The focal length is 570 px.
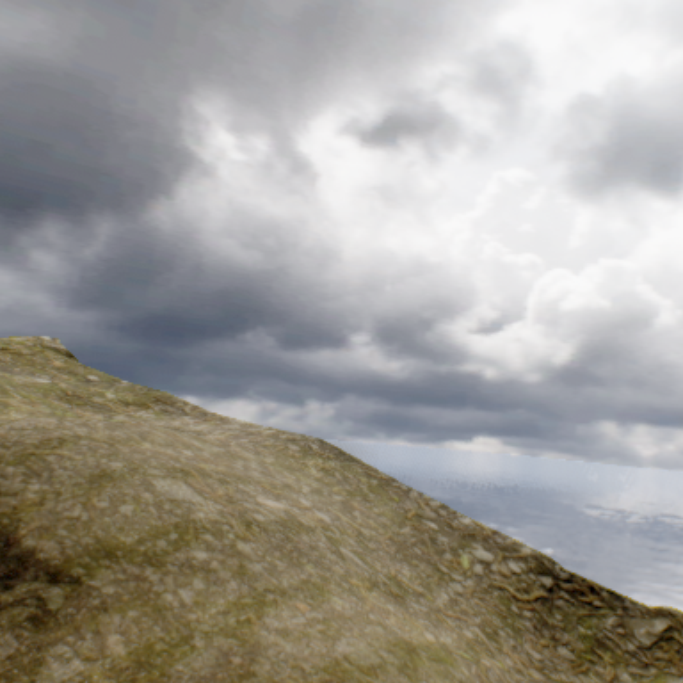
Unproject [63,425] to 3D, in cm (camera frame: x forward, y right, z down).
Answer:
(2214, -1032, 309)

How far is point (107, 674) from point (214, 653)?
2180 mm

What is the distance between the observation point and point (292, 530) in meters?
21.6

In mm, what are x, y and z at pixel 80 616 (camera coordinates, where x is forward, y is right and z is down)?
(13327, -5603, 5891)

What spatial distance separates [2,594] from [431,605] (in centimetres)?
1571

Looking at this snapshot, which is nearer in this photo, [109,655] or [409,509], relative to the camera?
[109,655]

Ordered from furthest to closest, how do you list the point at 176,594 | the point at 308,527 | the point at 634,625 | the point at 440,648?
1. the point at 634,625
2. the point at 308,527
3. the point at 440,648
4. the point at 176,594

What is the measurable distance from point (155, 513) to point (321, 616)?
5627mm

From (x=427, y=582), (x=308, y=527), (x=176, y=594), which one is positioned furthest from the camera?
(x=427, y=582)

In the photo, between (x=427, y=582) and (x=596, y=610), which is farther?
(x=596, y=610)

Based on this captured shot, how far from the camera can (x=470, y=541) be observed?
31.2 metres

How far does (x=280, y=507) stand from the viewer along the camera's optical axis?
76.7 feet

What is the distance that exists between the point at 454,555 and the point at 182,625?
18673 mm

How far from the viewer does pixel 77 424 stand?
2291 centimetres

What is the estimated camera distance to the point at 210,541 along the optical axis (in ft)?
57.7

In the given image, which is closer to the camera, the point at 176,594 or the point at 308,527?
the point at 176,594

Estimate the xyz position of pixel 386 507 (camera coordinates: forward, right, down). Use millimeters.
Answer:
(32129, 2544, 8967)

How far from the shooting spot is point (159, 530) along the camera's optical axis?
1697 centimetres

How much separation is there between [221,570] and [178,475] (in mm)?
5221

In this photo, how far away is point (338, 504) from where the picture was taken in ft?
95.7

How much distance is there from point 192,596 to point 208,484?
6.68m

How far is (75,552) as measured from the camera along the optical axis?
1507cm

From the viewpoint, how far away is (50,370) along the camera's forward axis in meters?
45.4
